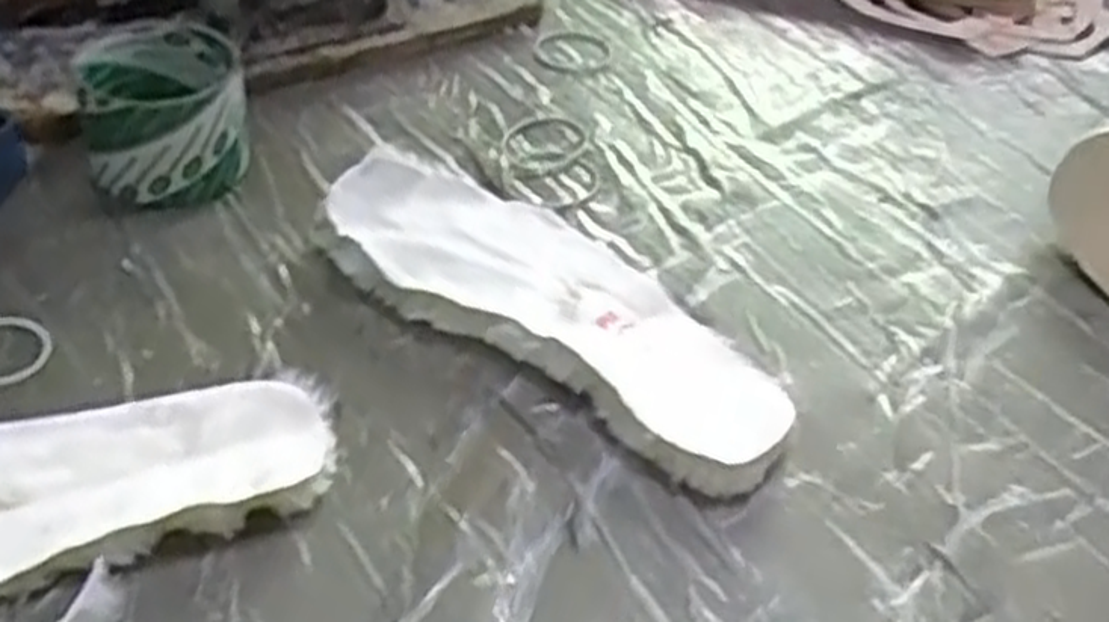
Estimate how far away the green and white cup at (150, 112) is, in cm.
61.3
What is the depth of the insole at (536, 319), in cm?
54.9
